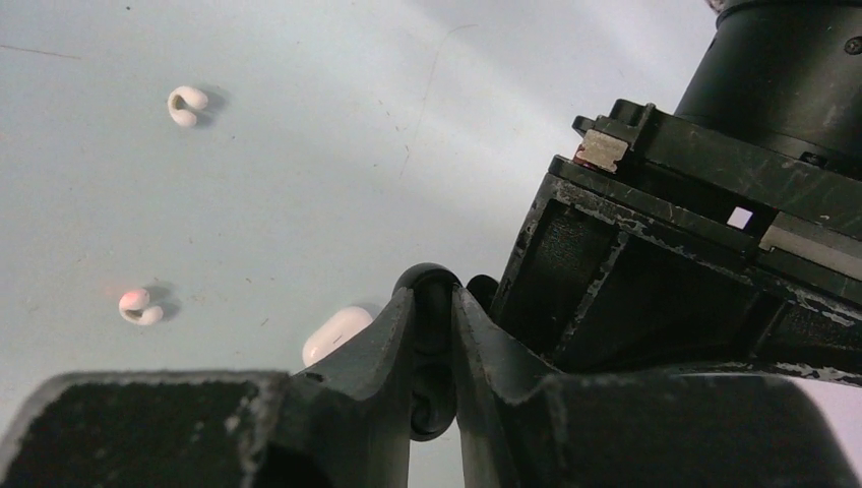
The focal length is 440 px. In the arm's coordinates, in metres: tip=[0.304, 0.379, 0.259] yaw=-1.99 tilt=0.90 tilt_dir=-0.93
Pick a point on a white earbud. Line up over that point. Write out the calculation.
White earbud: at (187, 94)
Going straight down, the gripper lands at: (432, 295)
Error right in the image: about -0.058 m
Error up in the image: about 0.101 m
Image right, in the arm's axes = (cos(yaw), sin(yaw)) = (cos(-1.99), sin(-1.99)) = (-0.407, -0.913)
Image up, in the arm's axes = (-sin(yaw), cos(yaw)) = (0.913, -0.407)
Move = error right * image right + error up * image up = -0.058 * (-0.407, -0.913) + 0.101 * (0.913, -0.407) = (0.116, 0.012) m
Target = tip + move = (0.304, 0.379) + (0.116, 0.012) = (0.420, 0.391) m
Length of the move = sqrt(0.116^2 + 0.012^2) = 0.117 m
Lined up before moving (within 0.02 m)? 0.117 >= 0.02, so no
